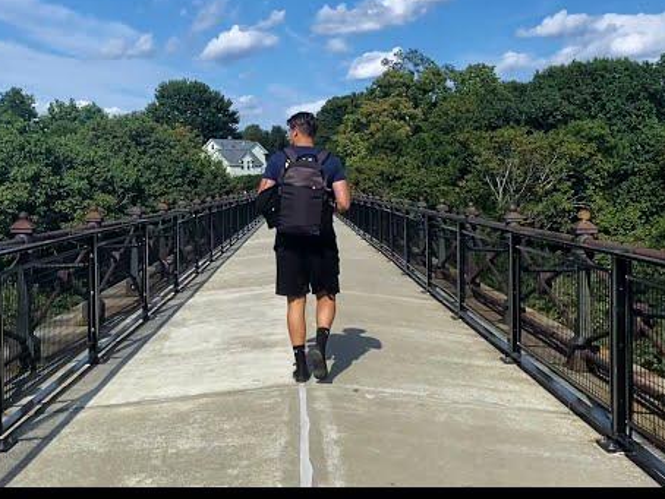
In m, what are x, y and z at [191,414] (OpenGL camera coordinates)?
(-0.87, -1.02, -5.15)

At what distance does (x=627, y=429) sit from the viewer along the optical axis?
4.63 m

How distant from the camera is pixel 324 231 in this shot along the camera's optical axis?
5.75 metres

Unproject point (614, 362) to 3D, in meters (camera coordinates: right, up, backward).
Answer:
(1.54, -0.61, -4.69)

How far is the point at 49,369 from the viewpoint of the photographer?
234 inches

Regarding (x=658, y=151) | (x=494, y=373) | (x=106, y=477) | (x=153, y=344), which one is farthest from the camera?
(x=658, y=151)

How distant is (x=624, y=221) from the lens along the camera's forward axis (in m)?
42.3

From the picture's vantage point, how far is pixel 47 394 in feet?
18.7

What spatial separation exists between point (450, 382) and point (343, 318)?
254 centimetres

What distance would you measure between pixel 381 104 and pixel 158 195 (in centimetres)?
3570

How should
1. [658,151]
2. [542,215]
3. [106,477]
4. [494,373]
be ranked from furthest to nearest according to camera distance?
1. [658,151]
2. [542,215]
3. [494,373]
4. [106,477]

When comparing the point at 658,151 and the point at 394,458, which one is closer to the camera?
the point at 394,458

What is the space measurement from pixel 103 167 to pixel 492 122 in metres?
28.0

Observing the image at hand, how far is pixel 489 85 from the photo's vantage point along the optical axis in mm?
72915

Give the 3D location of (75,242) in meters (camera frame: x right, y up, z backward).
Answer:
(-2.12, 0.06, -6.79)

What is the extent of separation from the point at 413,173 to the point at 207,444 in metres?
38.5

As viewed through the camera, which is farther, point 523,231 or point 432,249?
point 432,249

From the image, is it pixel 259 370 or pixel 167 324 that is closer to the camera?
pixel 259 370

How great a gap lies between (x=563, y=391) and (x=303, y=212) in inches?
83.9

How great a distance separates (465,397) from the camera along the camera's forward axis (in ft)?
18.7

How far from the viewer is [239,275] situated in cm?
1326

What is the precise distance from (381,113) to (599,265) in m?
72.9

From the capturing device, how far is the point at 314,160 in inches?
222
